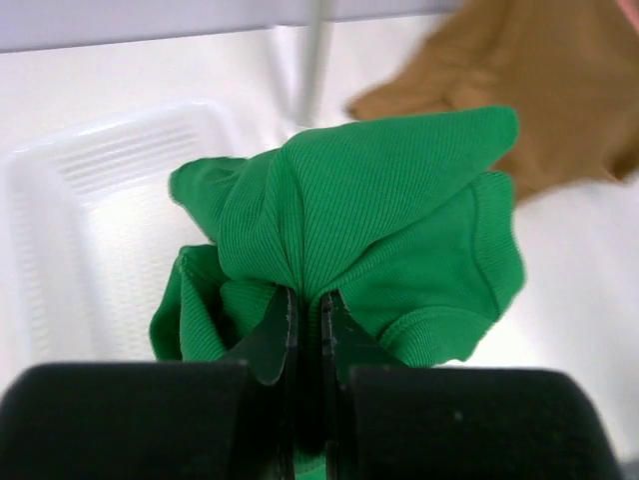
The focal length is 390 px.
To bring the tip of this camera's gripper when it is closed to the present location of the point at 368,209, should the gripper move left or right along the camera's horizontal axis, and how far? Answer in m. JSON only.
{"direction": "right", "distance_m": 0.018}

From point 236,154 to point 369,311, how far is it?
349mm

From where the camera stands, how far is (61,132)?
1.437 ft

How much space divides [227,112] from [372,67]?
28.0cm

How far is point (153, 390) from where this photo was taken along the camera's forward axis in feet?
0.107

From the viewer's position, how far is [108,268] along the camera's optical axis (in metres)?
0.493

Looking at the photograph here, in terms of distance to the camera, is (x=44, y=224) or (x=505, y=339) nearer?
(x=44, y=224)

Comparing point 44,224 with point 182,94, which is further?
point 182,94

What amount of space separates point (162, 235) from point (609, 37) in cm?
53.9

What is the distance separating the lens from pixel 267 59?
1.995ft

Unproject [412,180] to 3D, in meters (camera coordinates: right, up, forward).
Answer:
(0.032, 0.022, 0.135)

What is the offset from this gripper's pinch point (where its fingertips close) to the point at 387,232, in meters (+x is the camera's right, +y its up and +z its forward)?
(0.025, 0.023, -0.015)

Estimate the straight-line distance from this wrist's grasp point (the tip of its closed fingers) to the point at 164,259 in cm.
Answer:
40.5

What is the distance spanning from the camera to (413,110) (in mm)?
587

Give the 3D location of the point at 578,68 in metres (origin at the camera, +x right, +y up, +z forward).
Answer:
(0.275, 0.187, 0.411)

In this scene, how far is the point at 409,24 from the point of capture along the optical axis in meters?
0.648

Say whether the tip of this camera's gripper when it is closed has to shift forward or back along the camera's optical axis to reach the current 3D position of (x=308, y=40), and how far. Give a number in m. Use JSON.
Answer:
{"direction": "forward", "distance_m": 0.239}

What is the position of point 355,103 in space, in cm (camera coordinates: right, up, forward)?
(5.2, 20.7, 57.4)

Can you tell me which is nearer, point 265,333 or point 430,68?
point 265,333

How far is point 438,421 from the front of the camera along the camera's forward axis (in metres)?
0.031

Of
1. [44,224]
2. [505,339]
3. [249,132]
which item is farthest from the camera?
[249,132]

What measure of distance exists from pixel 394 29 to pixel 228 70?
284mm

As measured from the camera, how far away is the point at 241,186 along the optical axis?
0.142m

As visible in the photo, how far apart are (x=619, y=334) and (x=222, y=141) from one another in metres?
0.578

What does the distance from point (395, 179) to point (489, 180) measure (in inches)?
1.96

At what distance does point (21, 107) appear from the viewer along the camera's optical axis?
55.7 centimetres

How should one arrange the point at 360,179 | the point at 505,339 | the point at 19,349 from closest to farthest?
the point at 360,179 < the point at 19,349 < the point at 505,339
